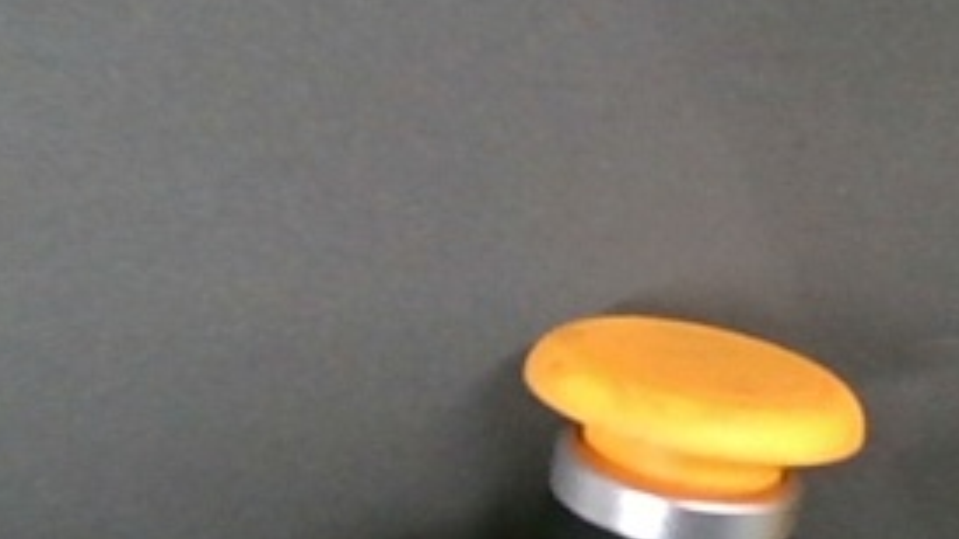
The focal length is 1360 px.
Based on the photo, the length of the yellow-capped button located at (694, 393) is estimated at four centimetres.
